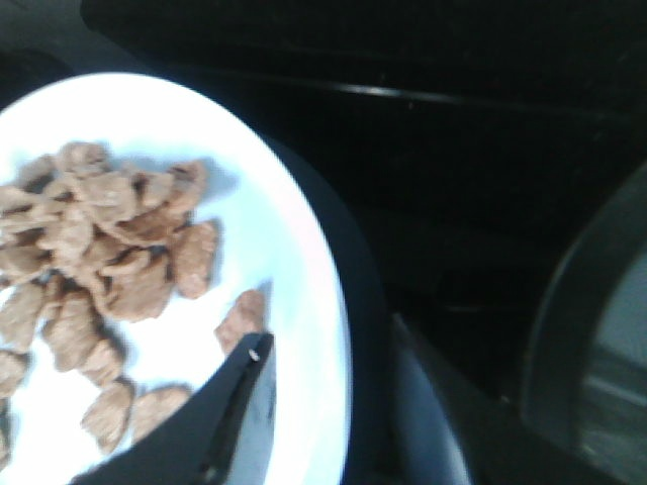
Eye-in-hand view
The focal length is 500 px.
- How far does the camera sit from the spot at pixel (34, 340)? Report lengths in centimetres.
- 19.0 centimetres
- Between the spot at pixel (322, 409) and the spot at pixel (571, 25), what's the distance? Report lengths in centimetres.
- 12.8 centimetres
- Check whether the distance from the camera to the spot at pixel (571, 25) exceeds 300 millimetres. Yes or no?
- No
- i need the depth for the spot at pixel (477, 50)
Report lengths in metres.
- 0.151 metres
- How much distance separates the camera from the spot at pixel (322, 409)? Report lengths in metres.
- 0.136 metres
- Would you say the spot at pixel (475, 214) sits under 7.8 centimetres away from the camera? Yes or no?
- No
